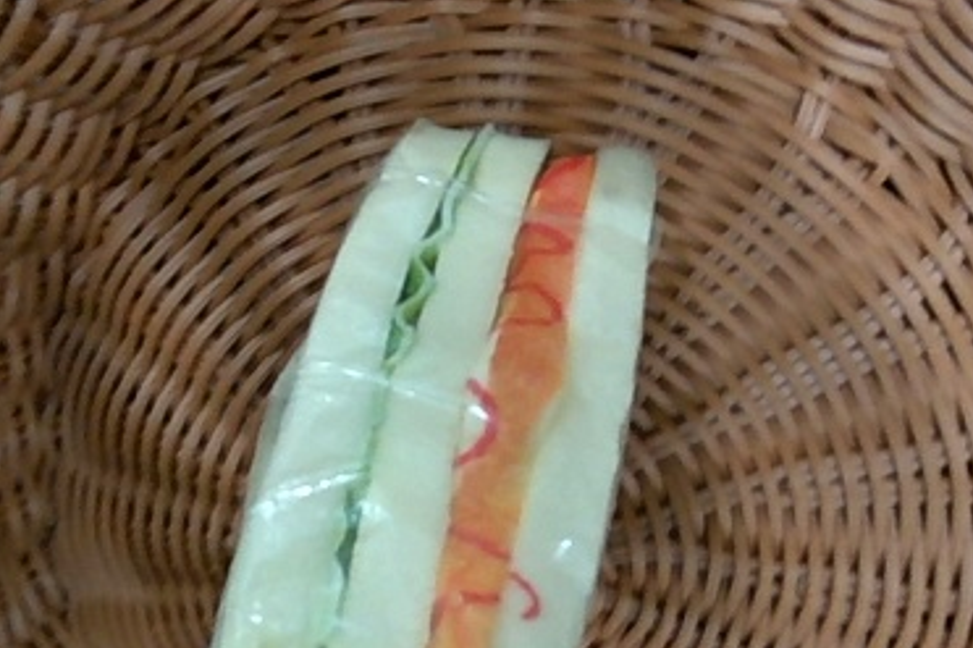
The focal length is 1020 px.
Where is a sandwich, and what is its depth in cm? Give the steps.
Position in the image: (413, 617)
Edge pixels: (240, 545), (584, 626)
Size in the image = √((584 - 240)² + (626 - 545)²) = 353 px
Physical size ≈ 4.8 cm
Distance from the camera = focal length · physical size / size in the image = 1020 · 4.8 / 353 = 13.9 cm
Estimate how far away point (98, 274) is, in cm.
21.9
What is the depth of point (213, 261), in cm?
21.2
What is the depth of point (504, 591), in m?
0.136
